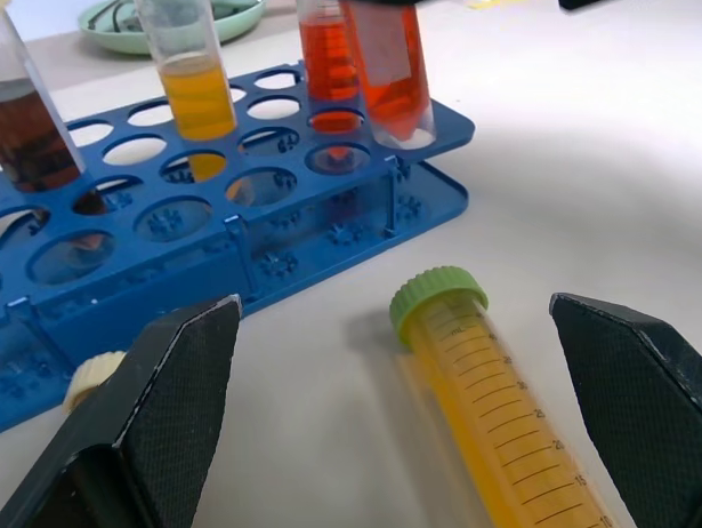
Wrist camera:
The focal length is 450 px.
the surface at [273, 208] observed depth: 16.7 centimeters
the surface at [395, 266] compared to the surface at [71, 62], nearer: the surface at [395, 266]
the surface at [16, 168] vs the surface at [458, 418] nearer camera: the surface at [458, 418]
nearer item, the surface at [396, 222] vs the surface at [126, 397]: the surface at [126, 397]
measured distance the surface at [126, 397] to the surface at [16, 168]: 16.6 centimeters
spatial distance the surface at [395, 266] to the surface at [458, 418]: 8.6 centimeters
